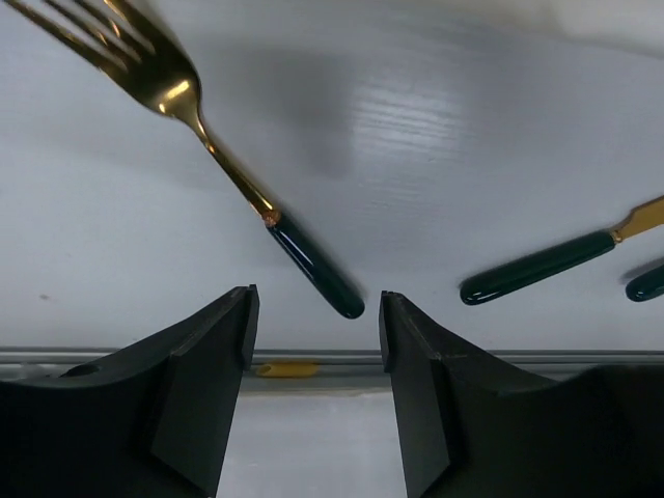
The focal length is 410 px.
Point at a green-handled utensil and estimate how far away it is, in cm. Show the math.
Location: (520, 274)
Endpoints: (560, 244), (570, 267)
Size in the image = √((570 - 560)² + (267 - 244)²) = 25 px
Actual size ≈ 1.3 cm
Distance = focal length · actual size / size in the image = 410 · 1.3 / 25 = 21.3 cm
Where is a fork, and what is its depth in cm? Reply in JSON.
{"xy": [137, 57], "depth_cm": 12.6}
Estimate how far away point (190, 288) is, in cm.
20.8
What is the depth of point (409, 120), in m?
0.15
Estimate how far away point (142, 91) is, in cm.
13.3
